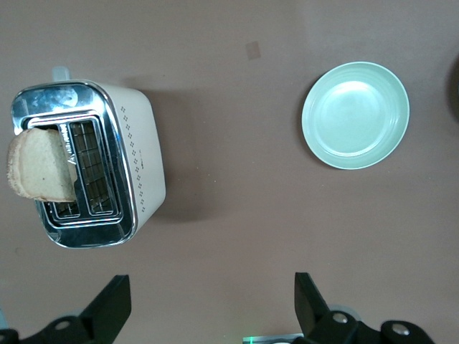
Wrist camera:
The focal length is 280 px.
Tell me the distance from the camera to the slice. (Unit: millimetres) No need to be exact. Tell me briefly.
Roughly 374 mm.

Need the left-right offset of the toaster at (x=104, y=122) wrt the fingertips. (Unit: millimetres) No need to be exact. Tell me briefly.
Close to 166 mm left.

How far left or right should I steer the arm to line up with the slice in millimetres? No need to be exact. Tell me briefly.
Close to 252 mm left.

How much approach distance remains between the fingertips and the toaster in millimetres? No need to be exact. Tell me briefly.
229 mm ahead.

